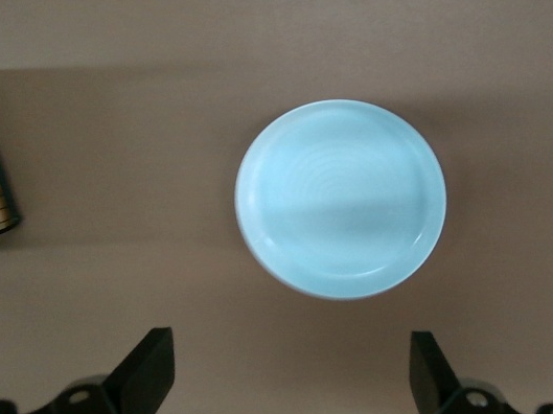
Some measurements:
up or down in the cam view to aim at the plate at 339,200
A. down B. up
B.
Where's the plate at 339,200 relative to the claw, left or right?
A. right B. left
A.
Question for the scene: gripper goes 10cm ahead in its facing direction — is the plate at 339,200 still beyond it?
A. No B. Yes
B.
